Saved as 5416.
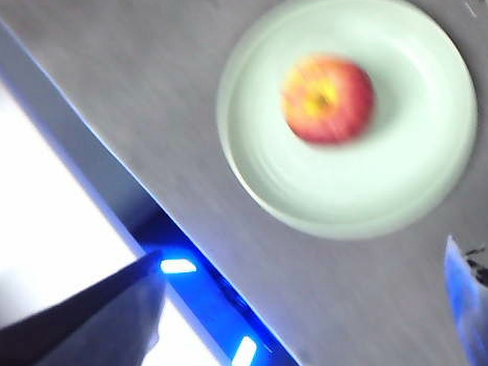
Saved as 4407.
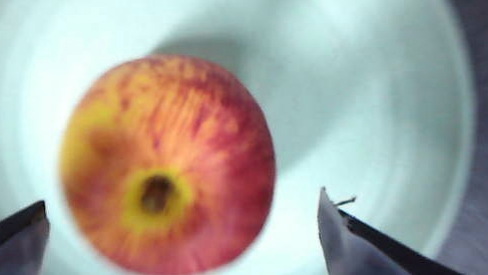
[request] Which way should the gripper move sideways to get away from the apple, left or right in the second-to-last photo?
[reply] left
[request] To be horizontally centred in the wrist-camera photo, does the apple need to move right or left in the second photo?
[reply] right
